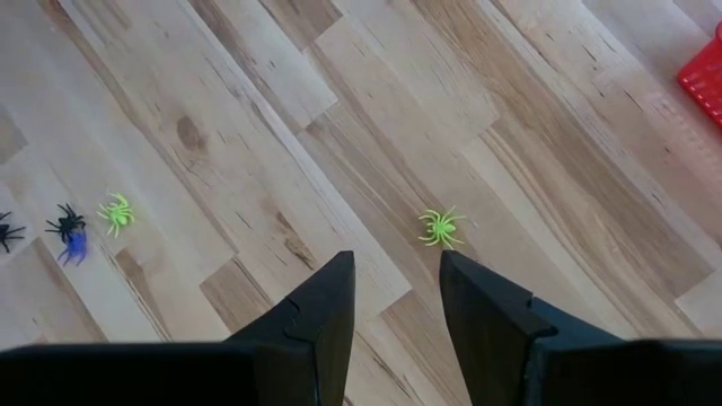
Can you tell me whether the small black spider at 71,221 or the small yellow-green plastic spider at 442,227 is closer to the gripper's fingertips?
[1] the small black spider
[2] the small yellow-green plastic spider
[2] the small yellow-green plastic spider
So, the red basket at 701,74 or the purple spider at 76,247, which would you say is farther from the gripper's fingertips?
[1] the red basket
[2] the purple spider
[2] the purple spider
